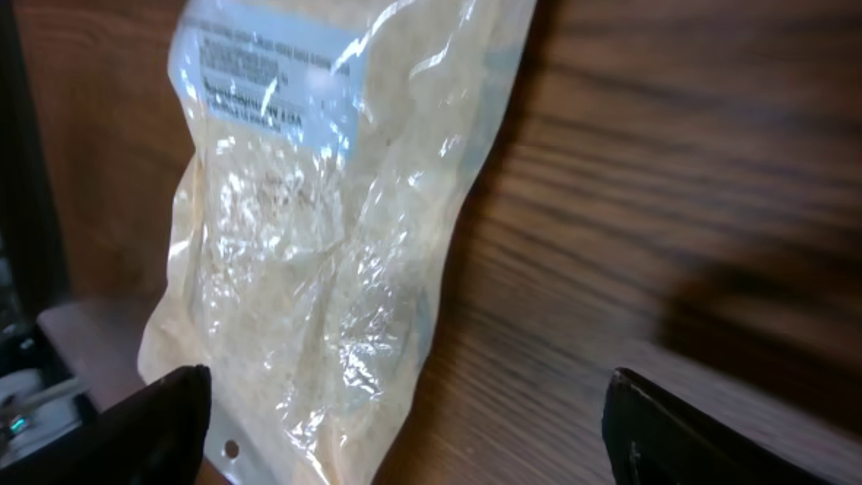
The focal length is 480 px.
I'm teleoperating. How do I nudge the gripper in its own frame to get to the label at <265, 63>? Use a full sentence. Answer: Shift 42 millimeters left, 55 millimeters up and 76 millimeters forward.
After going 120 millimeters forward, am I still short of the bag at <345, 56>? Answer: no
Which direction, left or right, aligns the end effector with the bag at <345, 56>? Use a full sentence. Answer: The bag at <345, 56> lies to the gripper's left.
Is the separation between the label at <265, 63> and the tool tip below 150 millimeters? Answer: yes
